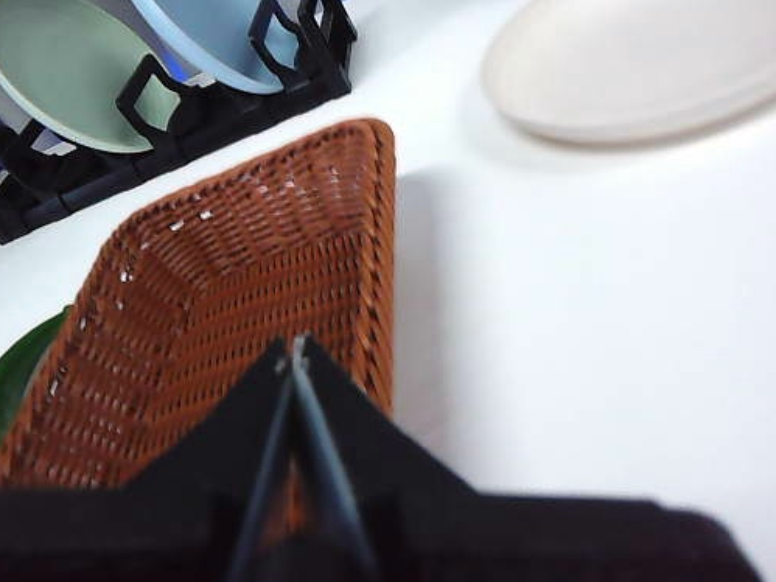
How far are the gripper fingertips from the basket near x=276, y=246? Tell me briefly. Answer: Distance from the fingertips to the basket: 12.3 inches.
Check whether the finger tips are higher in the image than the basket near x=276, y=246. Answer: No.
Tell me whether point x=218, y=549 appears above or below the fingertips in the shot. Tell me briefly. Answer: Point x=218, y=549 appears below the fingertips in the shot.
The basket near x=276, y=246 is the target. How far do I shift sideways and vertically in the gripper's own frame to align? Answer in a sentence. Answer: Move the gripper 0.5 inches to the left and 4.0 inches down.
